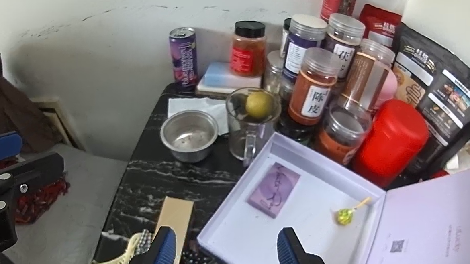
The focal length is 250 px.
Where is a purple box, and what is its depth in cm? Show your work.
Location: (270, 194)
Opposite edges: (260, 180), (287, 197)
Span in the image = √((287 − 260)² + (197 − 180)²) = 32 px
Physical span ≈ 5.1 cm
Depth = focal length × physical span / span in the image = 250 × 5.1 / 32 = 39.8 cm
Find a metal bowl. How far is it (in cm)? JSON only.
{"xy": [190, 133], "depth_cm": 46.9}
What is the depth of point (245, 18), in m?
0.431
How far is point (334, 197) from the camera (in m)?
0.402
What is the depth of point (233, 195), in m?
0.358
